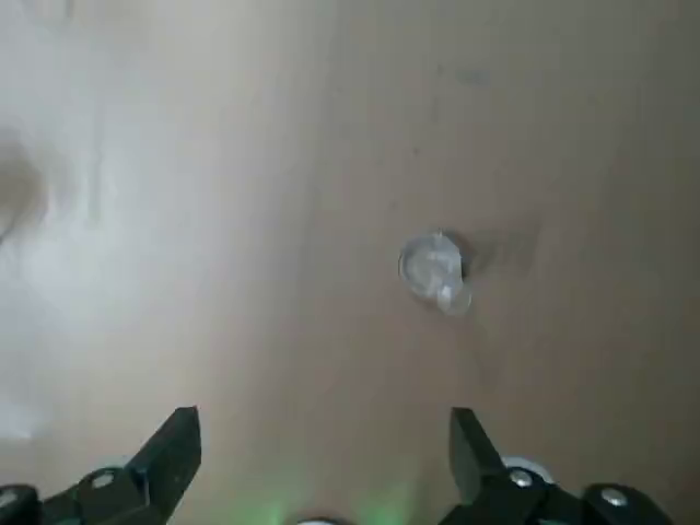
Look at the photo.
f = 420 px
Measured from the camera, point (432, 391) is 61.9 centimetres away.
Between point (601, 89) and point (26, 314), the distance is 81.1 centimetres.
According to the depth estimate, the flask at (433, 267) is 57.2 centimetres from the camera.
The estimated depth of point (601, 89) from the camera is 52.7 centimetres.
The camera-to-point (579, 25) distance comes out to 50.9 centimetres.
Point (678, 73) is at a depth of 52.6 centimetres.
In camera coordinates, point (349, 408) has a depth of 62.2 centimetres.
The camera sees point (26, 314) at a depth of 57.3 centimetres.
